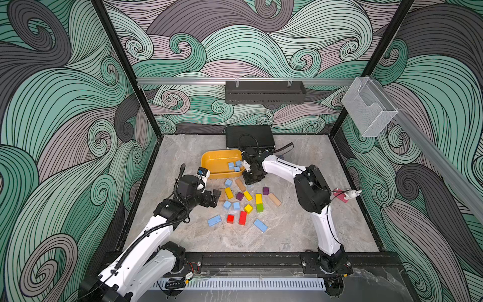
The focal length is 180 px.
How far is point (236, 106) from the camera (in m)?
1.121
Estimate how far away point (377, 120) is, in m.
0.765
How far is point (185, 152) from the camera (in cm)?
113.7
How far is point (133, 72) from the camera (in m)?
0.945
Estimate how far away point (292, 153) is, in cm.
113.2
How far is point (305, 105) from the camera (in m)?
1.114
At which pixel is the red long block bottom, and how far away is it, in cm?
(243, 216), 87.9 cm
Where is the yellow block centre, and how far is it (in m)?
(246, 194), 0.950 m
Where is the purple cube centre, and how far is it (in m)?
(239, 196), 0.929 m
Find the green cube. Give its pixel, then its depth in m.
(259, 208), 0.903 m
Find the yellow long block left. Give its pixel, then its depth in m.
(229, 193), 0.952 m
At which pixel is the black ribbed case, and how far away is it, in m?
(250, 139), 0.949 m
